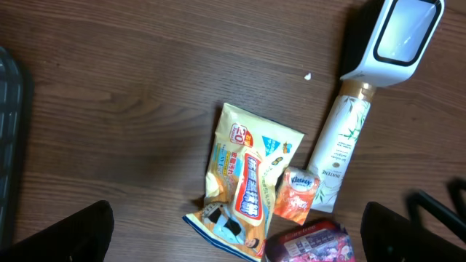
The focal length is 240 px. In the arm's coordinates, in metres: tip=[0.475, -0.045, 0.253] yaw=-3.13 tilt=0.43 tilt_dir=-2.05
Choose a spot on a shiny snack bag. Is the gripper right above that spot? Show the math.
Shiny snack bag: at (256, 144)
Spot straight below the gripper: (195, 141)
Error right in the picture ≈ 0.079 m
Error up in the picture ≈ -0.001 m
Picture right, in the arm's axes = (cos(yaw), sin(yaw)) = (cos(-3.13), sin(-3.13)) = (-1.000, -0.012)
Picture up, in the arm's axes = (-sin(yaw), cos(yaw)) = (0.012, -1.000)
Move = error right * picture right + error up * picture up = 0.079 * (-1.000, -0.012) + (-0.001) * (0.012, -1.000) = (-0.079, 0.000) m
New position = tip + move = (0.475, -0.045) + (-0.079, 0.000) = (0.396, -0.045) m
Distance to move = sqrt((-0.079)^2 + 0.000^2) = 0.079 m
Lined up (within 0.02 m)? 0.079 >= 0.02, so no
